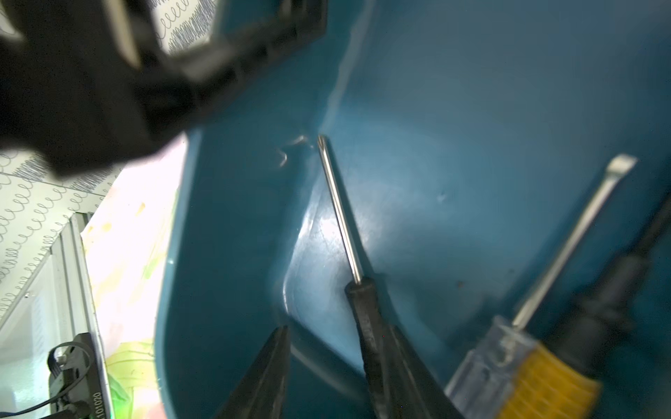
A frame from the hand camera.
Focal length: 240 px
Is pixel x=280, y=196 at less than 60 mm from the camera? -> no
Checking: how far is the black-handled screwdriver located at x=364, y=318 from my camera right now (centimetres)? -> roughly 11.7 cm
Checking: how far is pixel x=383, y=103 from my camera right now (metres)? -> roughly 0.114 m
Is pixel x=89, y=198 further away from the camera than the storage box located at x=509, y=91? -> yes
